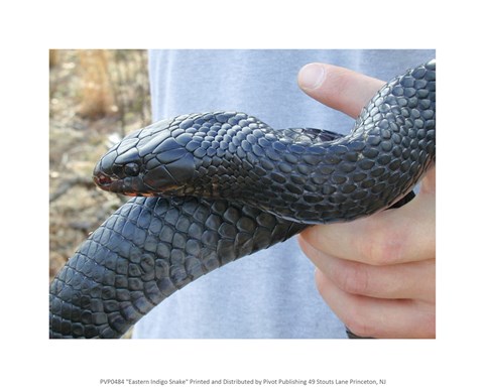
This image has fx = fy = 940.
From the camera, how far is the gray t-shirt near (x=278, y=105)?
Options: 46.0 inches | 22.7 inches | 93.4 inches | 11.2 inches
22.7 inches
